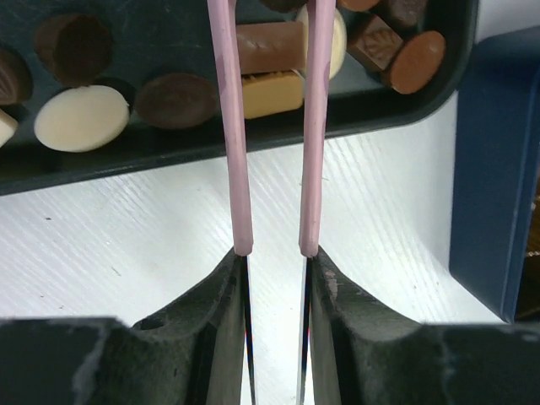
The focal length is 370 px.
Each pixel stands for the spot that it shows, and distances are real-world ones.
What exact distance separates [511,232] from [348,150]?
0.347 feet

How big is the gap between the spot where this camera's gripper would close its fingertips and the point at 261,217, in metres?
0.072

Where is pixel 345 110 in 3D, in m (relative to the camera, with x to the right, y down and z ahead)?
(0.040, -0.049, 0.193)

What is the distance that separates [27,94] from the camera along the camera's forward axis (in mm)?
162

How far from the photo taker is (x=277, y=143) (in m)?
0.179

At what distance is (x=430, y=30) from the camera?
7.53 inches

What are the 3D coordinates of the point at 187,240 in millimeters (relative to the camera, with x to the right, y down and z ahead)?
(-48, 22, 215)

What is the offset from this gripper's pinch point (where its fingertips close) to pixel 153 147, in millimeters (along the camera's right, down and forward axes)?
(-57, -45, 22)

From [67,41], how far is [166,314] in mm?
124

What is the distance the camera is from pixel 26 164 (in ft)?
0.537

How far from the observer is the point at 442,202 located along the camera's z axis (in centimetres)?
25.0

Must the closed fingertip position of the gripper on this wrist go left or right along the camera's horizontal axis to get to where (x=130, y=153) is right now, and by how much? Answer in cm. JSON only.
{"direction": "left", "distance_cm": 6.7}

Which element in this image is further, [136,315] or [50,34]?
[136,315]

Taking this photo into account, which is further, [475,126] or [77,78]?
[475,126]

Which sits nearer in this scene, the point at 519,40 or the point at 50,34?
the point at 50,34

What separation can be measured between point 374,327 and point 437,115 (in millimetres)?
191

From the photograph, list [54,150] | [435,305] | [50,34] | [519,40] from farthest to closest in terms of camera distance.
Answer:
[435,305], [519,40], [54,150], [50,34]

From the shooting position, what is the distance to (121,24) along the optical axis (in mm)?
163

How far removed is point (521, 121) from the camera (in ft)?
0.588

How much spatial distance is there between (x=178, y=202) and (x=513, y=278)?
8.08 inches

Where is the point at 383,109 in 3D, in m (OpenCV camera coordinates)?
(0.062, -0.051, 0.196)

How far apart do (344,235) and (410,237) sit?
5.2 cm

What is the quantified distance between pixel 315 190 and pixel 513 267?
6.81 inches

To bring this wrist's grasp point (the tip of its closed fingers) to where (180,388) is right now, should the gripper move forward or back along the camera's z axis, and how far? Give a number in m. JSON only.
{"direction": "back", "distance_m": 0.094}

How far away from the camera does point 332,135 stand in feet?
0.608

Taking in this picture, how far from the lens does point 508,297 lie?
225 millimetres

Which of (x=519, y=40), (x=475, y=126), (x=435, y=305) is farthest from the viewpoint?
(x=435, y=305)
